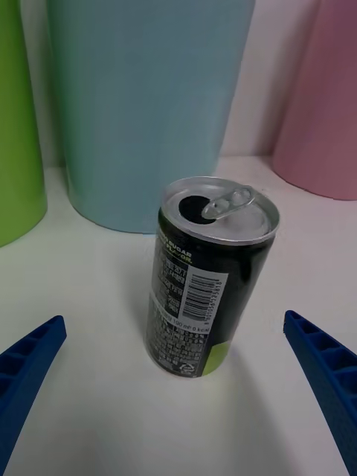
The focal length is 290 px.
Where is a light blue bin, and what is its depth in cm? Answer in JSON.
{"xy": [140, 104], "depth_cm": 20.2}
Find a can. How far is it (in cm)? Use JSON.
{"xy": [207, 280], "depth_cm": 12.0}
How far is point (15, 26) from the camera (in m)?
0.188
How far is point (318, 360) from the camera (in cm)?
11.1
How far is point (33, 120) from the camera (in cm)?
23.1
